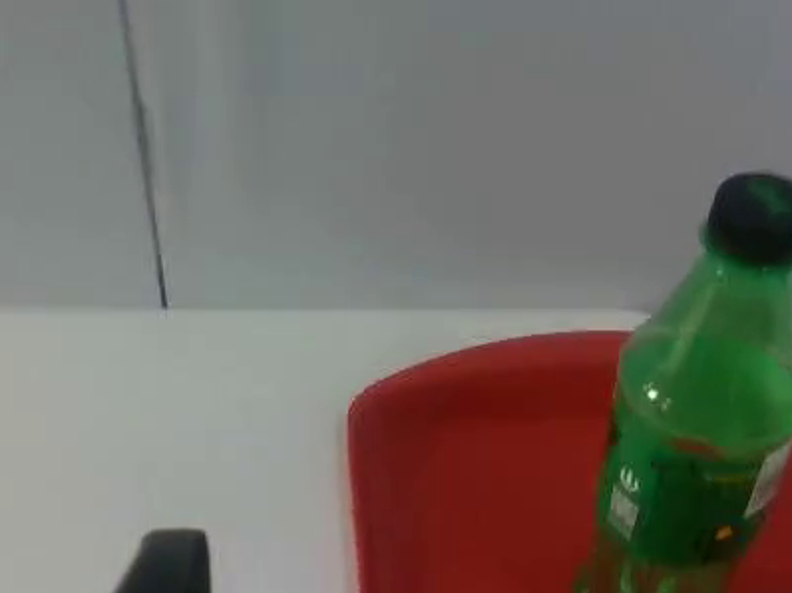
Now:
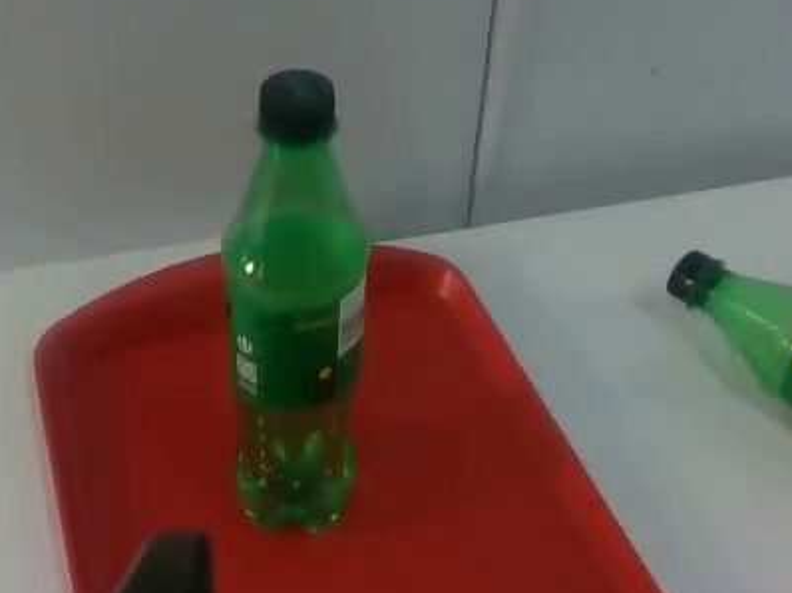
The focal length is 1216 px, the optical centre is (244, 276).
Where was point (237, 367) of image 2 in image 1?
[611, 501]
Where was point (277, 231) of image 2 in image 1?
[699, 363]
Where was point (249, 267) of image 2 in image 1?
[653, 394]
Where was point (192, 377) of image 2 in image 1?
[522, 470]
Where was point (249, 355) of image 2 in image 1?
[632, 494]
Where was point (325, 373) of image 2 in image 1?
[724, 533]
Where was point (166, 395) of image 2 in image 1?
[491, 486]
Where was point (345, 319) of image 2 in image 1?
[763, 478]
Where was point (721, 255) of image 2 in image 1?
out of view
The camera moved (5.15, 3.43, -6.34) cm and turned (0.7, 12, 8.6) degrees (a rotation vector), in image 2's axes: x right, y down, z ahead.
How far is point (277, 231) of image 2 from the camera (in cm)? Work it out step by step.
Same point in image 1: (699, 363)
Lens distortion: small
Corrected for the turn = (699, 363) rotated by (-0.7, -12, -8.6) degrees = (435, 326)
Disparity in x = 435 − 277 = 158 px
Pixels from centre = 435 − 244 = 191 px
Depth = (focal length × move right − pixels from centre × move ahead) ÷ disparity = (1216 × 5.15 − 191 × (-6.34)) ÷ 158 = (6262.4 − (-1210.94)) ÷ 158 = 7473.34 ÷ 158 = 47.3 cm
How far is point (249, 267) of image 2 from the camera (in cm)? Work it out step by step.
Same point in image 1: (653, 394)
Lens distortion: small
Corrected for the turn = (653, 394) rotated by (-0.7, -12, -8.6) degrees = (399, 362)
Disparity in x = 399 − 249 = 150 px
Pixels from centre = 399 − 244 = 155 px
Depth = (focal length × move right − pixels from centre × move ahead) ÷ disparity = (1216 × 5.15 − 155 × (-6.34)) ÷ 150 = (6262.4 − (-982.7)) ÷ 150 = 7245.1 ÷ 150 = 48.3 cm
